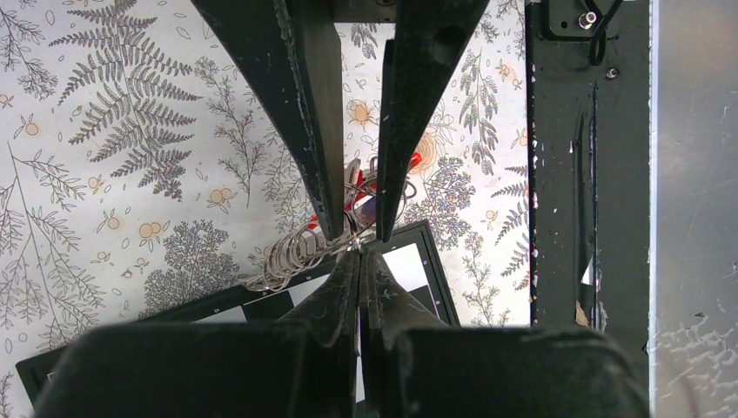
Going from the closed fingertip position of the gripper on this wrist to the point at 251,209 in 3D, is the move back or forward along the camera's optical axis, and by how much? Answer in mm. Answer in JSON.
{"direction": "forward", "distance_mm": 153}

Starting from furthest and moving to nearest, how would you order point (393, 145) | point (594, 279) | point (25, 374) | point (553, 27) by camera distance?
1. point (594, 279)
2. point (553, 27)
3. point (25, 374)
4. point (393, 145)

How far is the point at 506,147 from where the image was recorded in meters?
0.334

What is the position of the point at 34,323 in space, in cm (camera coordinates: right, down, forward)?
(-25.6, 8.4, 28.2)

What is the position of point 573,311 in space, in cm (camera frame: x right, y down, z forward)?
(19.2, 9.3, 35.1)

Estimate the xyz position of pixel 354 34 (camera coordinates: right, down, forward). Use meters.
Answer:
(-0.013, -0.148, 0.309)

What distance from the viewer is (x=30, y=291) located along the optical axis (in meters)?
0.280

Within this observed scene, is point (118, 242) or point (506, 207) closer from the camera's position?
point (118, 242)

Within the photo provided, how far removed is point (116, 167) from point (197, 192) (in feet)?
0.206

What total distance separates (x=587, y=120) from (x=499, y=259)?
0.499ft

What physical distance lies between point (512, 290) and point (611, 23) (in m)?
0.261

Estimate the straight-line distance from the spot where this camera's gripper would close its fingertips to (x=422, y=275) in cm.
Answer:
16.6

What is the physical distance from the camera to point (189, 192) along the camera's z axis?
11.60 inches

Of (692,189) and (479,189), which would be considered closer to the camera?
(479,189)

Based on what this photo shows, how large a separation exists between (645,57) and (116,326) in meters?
0.448

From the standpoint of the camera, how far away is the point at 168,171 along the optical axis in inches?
11.48

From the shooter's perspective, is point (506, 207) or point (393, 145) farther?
point (506, 207)

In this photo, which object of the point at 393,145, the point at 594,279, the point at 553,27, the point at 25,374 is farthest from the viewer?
the point at 594,279

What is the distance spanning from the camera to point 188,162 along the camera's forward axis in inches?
11.55

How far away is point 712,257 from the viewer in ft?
1.214

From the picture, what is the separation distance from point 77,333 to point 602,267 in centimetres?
45.3

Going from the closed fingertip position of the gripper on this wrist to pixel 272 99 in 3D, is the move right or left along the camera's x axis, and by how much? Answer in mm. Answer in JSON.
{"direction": "left", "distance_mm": 22}

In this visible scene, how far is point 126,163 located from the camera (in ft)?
0.940

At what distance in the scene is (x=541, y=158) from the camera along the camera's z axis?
1.112ft

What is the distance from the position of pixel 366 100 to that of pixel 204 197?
0.154 m

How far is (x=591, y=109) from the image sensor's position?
1.125 ft

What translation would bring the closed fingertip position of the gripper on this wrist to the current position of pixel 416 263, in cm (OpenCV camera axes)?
(3.9, 2.2, 15.6)
